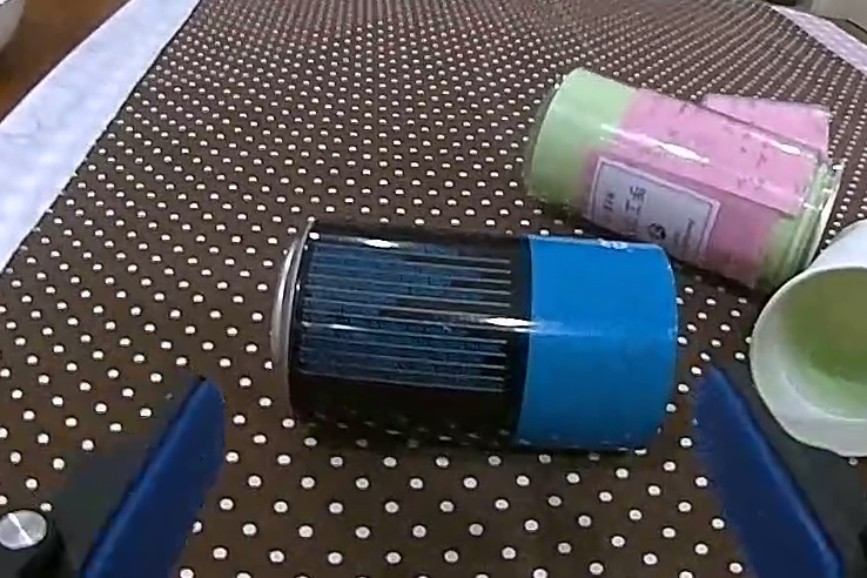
Looking at a transparency of this image from the side where it reads correctly, is the white cup seen at x=852, y=345 to the right or left? Format: JSON
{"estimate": "right"}
If a reach ended at the blue can seen at x=422, y=335 instead of the white cup seen at x=852, y=345, which way must the arm go to fix it, right or left? Format: JSON
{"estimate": "right"}
